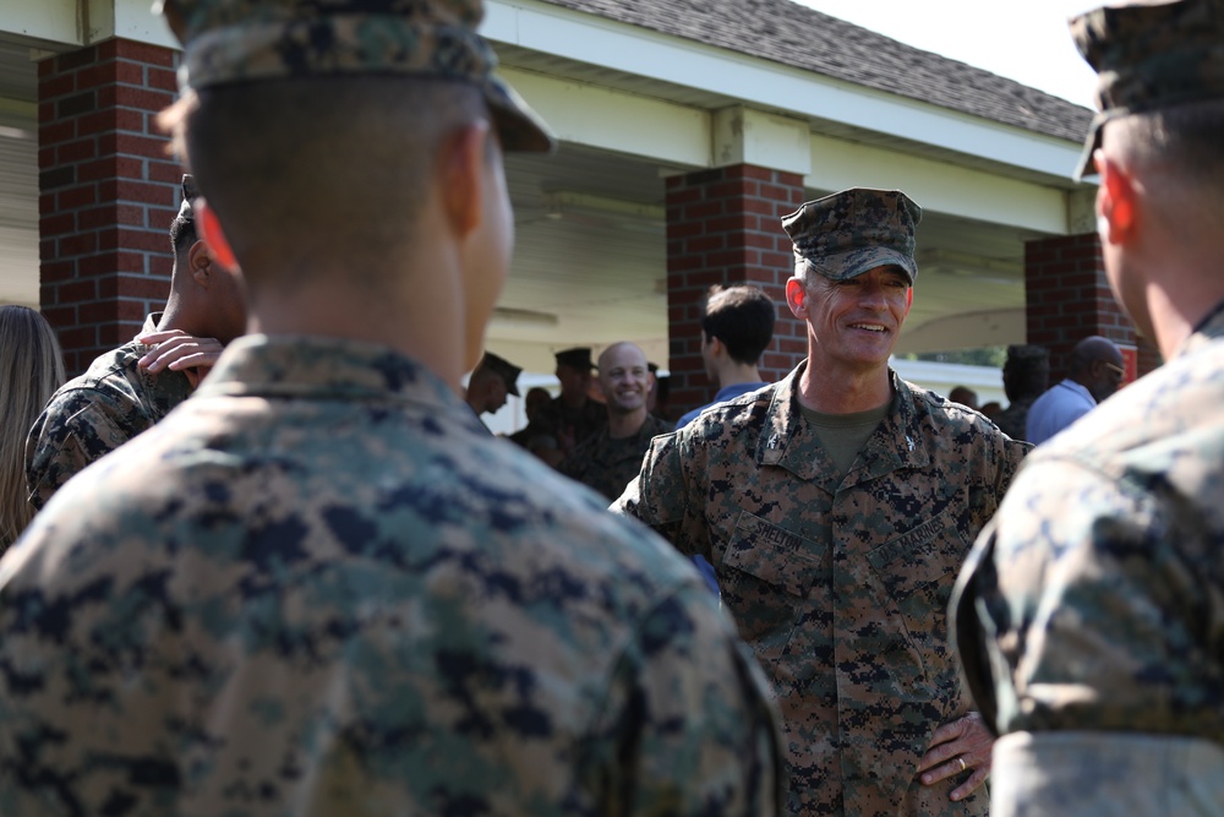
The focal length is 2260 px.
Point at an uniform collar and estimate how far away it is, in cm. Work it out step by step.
Position in the image: (328, 374)
Endpoints: (218, 361), (470, 408)
Apparent span = sqrt((470 - 218)**2 + (408 - 361)**2) = 256 px
Physical span ~ 16.0 cm
Depth = focal length * physical span / apparent span = 2260 * 16.0 / 256 = 141.2 cm
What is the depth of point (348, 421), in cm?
139.8
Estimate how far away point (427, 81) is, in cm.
141.3
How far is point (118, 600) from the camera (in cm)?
138.4
